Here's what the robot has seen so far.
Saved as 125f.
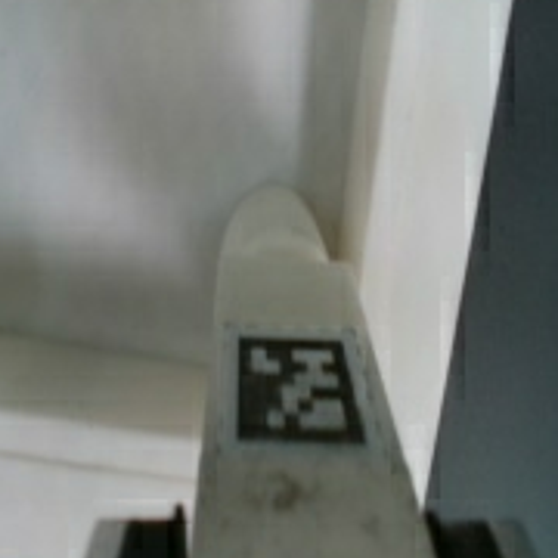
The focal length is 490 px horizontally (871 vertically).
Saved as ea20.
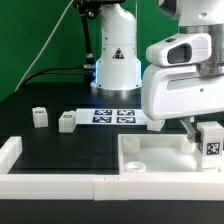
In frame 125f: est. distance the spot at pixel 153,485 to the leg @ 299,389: 0.07 m
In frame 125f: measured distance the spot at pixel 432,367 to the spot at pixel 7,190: 0.12 m
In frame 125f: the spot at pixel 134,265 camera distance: 0.15 m
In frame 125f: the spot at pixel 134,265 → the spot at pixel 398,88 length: 0.08 m
